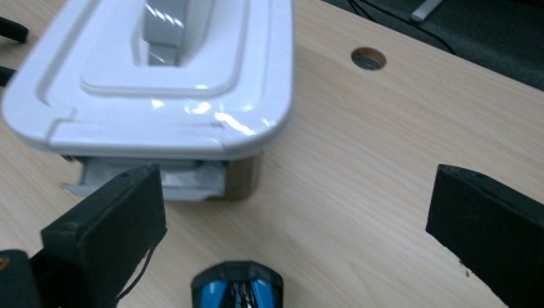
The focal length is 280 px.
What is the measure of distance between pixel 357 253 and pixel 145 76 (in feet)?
0.72

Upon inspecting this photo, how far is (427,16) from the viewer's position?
149.0 cm

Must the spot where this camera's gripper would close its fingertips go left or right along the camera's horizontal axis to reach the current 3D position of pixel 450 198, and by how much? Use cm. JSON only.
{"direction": "right", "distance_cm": 4.0}

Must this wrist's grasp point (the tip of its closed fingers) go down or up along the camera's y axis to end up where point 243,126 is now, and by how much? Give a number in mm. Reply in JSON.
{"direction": "up", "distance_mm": 21}

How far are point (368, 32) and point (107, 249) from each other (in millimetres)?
450

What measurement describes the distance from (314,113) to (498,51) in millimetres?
1565

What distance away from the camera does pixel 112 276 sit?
0.06 meters

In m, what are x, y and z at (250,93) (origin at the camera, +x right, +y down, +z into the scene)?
(-0.012, -0.036, 0.167)

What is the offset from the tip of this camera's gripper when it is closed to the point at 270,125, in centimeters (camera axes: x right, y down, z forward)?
(-1.0, -2.2, 4.1)

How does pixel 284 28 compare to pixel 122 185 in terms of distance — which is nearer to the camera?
pixel 122 185

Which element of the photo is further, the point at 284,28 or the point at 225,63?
the point at 284,28

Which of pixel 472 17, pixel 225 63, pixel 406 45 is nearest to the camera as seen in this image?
pixel 225 63

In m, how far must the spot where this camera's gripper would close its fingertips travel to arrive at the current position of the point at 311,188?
0.17

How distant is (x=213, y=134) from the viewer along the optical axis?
0.495 ft

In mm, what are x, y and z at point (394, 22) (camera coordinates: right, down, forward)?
(661, -705, 1490)

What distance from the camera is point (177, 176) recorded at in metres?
0.16

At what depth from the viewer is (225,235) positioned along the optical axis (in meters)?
0.25

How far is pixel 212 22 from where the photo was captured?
0.651 feet

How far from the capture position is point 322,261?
243 mm

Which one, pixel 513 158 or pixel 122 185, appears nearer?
pixel 122 185

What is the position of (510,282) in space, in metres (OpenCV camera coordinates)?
(0.055, 0.030, 0.064)

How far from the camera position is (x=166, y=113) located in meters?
0.16

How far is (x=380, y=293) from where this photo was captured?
231 millimetres

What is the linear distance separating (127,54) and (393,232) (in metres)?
0.26

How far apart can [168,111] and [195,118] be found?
18mm

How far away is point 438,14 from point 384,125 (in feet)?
5.29

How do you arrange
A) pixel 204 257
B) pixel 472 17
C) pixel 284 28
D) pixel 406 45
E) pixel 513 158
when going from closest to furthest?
pixel 284 28
pixel 204 257
pixel 513 158
pixel 406 45
pixel 472 17
